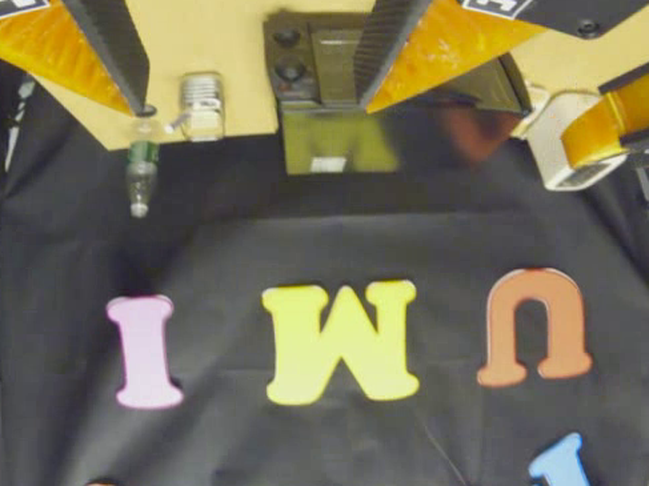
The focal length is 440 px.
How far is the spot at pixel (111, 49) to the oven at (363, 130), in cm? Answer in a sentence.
The actual distance between the spot at pixel (111, 49) and the oven at (363, 130) is close to 48.4 cm.
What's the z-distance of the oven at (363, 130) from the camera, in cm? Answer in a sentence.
Relative to the camera, the oven at (363, 130) sits at a depth of 55.4 cm.
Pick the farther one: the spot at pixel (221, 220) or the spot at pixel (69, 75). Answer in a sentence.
Depth comparison of the spot at pixel (221, 220) and the spot at pixel (69, 75): the farther is the spot at pixel (221, 220).
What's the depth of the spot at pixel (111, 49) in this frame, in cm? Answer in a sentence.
The depth of the spot at pixel (111, 49) is 9.5 cm.
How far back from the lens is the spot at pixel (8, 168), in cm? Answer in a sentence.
In camera coordinates, the spot at pixel (8, 168) has a depth of 97.2 cm.
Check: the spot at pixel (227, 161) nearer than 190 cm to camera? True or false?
True
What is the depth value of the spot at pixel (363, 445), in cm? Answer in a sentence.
In this image, the depth of the spot at pixel (363, 445) is roughly 91.7 cm.
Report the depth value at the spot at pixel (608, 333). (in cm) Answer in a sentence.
Relative to the camera, the spot at pixel (608, 333) sits at a depth of 84.8 cm.
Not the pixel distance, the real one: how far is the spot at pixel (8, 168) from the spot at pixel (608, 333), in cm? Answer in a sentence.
The real-world distance between the spot at pixel (8, 168) and the spot at pixel (608, 333) is approximately 167.9 cm.
